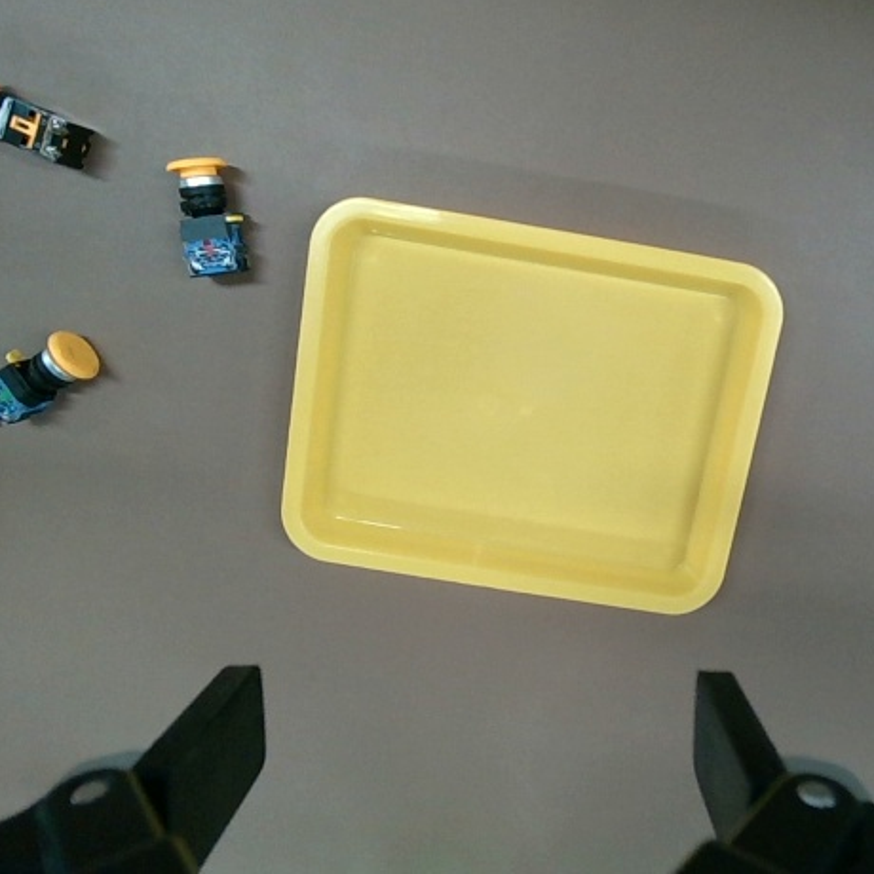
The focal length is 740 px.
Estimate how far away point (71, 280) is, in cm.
53.4
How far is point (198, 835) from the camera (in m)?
0.121
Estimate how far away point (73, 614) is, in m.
0.581
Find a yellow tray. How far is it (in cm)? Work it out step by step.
Pixel: (525, 407)
Opposite edges: (296, 371), (752, 447)
Size in pixels = sqrt((752 - 296)**2 + (447 - 371)**2) = 462 px
Actual size ~ 33.2 cm
Depth = focal length * actual size / size in pixels = 740 * 33.2 / 462 = 53.2 cm
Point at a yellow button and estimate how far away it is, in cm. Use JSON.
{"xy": [69, 350], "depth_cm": 52.0}
